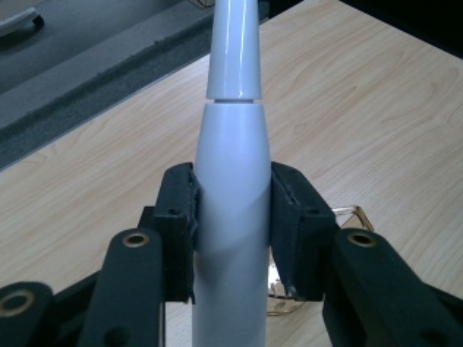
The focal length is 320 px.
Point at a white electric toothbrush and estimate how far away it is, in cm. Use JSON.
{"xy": [233, 158], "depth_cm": 8.9}
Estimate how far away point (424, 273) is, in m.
0.276
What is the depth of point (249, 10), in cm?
8.9
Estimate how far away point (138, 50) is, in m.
1.416
